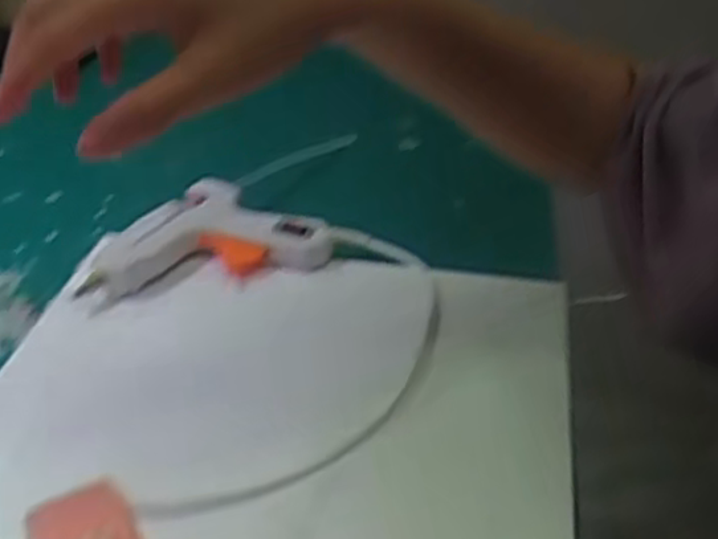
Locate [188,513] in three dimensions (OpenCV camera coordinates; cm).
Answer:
(-7.5, 10.7, 39.2)

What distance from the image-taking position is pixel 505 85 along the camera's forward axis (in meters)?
0.384

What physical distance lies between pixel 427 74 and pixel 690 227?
12.6 centimetres

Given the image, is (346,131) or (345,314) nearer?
(345,314)

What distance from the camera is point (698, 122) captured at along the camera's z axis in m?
0.384

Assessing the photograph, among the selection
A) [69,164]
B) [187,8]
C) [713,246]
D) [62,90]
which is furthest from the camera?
[69,164]

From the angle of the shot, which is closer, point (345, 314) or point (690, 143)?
point (690, 143)

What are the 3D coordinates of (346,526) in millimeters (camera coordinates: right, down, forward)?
(-6, 113, 396)

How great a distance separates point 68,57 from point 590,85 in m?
0.233

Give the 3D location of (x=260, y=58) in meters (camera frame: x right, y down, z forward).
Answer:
(-0.033, -0.070, 0.304)

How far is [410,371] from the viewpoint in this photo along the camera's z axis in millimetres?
476

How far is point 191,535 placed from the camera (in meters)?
0.383

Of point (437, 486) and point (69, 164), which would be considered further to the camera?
point (69, 164)

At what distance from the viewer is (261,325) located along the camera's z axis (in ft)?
1.691

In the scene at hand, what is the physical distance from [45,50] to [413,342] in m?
0.268

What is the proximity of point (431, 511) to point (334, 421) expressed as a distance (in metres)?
0.069

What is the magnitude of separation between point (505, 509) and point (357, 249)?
216 millimetres

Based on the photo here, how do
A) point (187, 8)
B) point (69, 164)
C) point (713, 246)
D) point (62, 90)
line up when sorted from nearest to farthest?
1. point (187, 8)
2. point (62, 90)
3. point (713, 246)
4. point (69, 164)

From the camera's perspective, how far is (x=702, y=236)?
1.223 ft

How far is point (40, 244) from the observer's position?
0.591m

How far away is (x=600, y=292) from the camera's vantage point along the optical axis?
1.045 meters

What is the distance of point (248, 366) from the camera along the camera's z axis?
0.484 m

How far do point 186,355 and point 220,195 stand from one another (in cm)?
14.0
